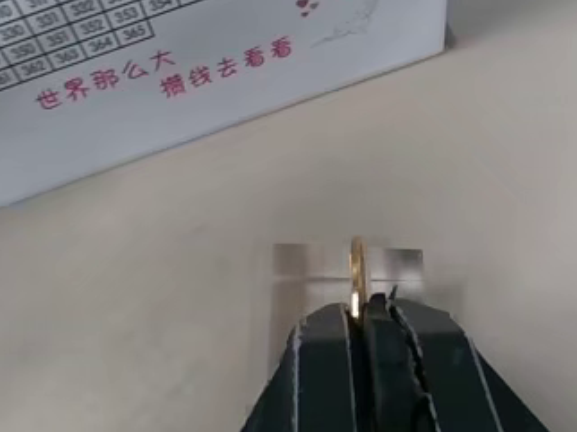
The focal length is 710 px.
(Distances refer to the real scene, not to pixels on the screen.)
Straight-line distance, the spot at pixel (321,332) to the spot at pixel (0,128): 0.09 meters.
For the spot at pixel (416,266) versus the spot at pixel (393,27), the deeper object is the spot at pixel (393,27).
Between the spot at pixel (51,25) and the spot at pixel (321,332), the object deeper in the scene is the spot at pixel (51,25).
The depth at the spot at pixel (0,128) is 0.14 meters.
